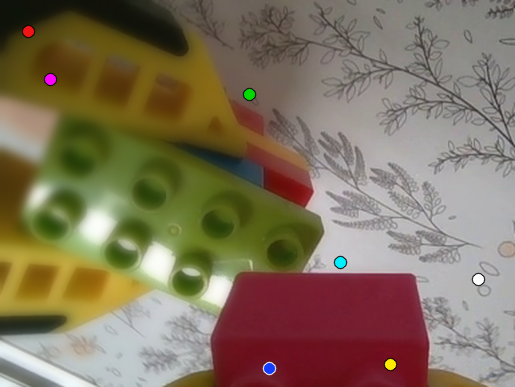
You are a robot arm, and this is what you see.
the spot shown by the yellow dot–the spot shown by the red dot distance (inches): 3
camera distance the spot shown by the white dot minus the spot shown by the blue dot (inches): 6
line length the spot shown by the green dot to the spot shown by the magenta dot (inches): 5
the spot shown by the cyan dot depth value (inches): 9
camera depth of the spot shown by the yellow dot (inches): 3
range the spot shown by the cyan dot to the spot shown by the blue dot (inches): 7
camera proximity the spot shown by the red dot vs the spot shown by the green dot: spot shown by the red dot
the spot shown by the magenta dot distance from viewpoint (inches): 4
